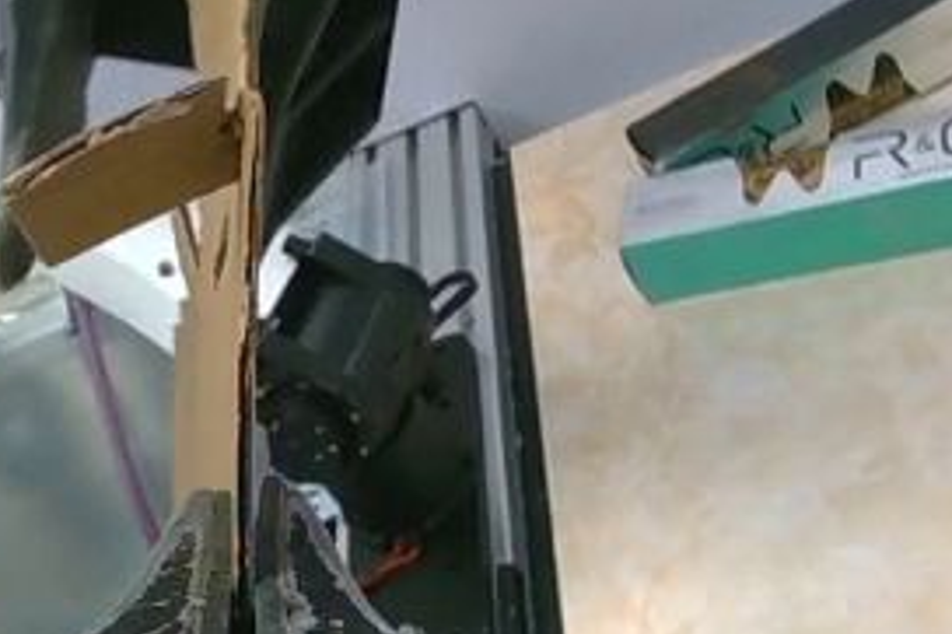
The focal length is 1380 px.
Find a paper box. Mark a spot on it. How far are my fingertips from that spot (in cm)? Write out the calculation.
Where the fingertips would meet: pixel (252, 517), depth: about 14.9 cm
Paper box: pixel (943, 176), depth: about 58.2 cm
Ahead = object depth - fingertip depth = 58.2 - 14.9 = 43.3 cm
Right of the fingertips: about 28.4 cm
Down from the fingertips: about -8.6 cm
Distance = sqrt(ahead^2 + right^2 + down^2) = sqrt(43.3^2 + 28.4^2 + (-8.6)^2) = 52.5 cm
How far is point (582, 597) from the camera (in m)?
0.590
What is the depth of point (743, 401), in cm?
61.3
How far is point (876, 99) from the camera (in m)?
0.670
